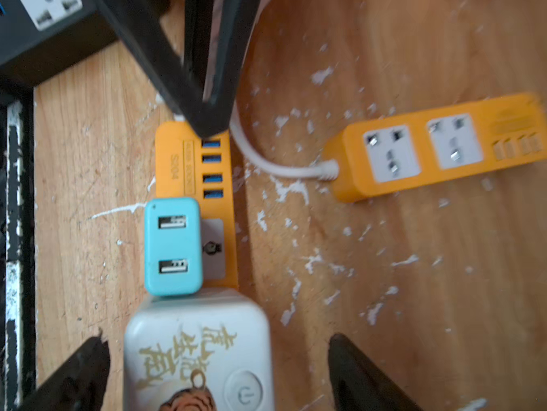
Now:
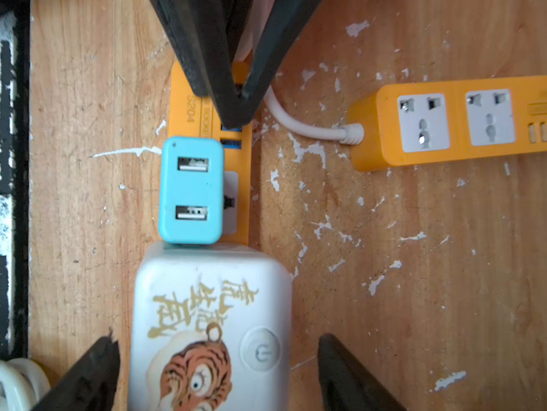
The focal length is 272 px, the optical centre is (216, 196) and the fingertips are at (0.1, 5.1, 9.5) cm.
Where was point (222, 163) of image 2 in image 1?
[198, 218]
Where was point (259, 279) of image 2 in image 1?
[237, 322]
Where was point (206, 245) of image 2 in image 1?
[190, 294]
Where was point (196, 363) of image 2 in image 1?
out of view
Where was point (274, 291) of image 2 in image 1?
[252, 333]
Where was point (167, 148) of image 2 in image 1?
[148, 210]
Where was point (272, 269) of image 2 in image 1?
[249, 312]
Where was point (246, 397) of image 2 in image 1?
out of view
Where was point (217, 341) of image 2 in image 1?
[202, 388]
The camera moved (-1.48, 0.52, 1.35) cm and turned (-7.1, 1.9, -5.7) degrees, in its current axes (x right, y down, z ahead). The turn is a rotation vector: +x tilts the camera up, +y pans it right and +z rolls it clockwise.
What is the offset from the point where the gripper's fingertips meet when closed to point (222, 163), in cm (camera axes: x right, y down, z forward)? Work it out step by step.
Same point in image 1: (198, 218)
Lens distortion: small
Without the rotation = (198, 218) rotated by (7.1, -1.9, 5.7) degrees = (189, 182)
Disparity in x = 189 - 222 = -33 px
Pixels from centre = 189 - 216 = -27 px
Depth = (focal length · move right - pixels from centre · move ahead) / disparity = (272 · (-1.48) - (-27) · 1.35) / (-33) = (-402.56 - (-36.45)) / (-33) = -366.11 / (-33) = 11.1 cm
Right of the camera ≈ 0.2 cm
Down from the camera ≈ -1.2 cm
From the fingertips = (right, down, depth) - fingertips = (0.2, -1.2, 11.1) - (0.1, 5.1, 9.5) = (0.1, -6.3, 1.6) cm
Between the fingers? no
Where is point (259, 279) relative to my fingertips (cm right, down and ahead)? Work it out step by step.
Same point in image 1: (237, 322)
Lens distortion: small
Without the rotation = (237, 322) rotated by (7.1, -1.9, 5.7) degrees = (217, 284)
Disparity in x = 217 - 259 = -42 px
Pixels from centre = 217 - 216 = 1 px
Depth = (focal length · move right - pixels from centre · move ahead) / disparity = (272 · (-1.48) - 1 · 1.35) / (-42) = (-402.56 - 1.35) / (-42) = -403.91 / (-42) = 9.6 cm
Right of the camera ≈ 1.5 cm
Down from the camera ≈ 2.7 cm
From the fingertips = (right, down, depth) - fingertips = (1.5, 2.7, 9.6) - (0.1, 5.1, 9.5) = (1.4, -2.4, 0.1) cm
Between the fingers? no
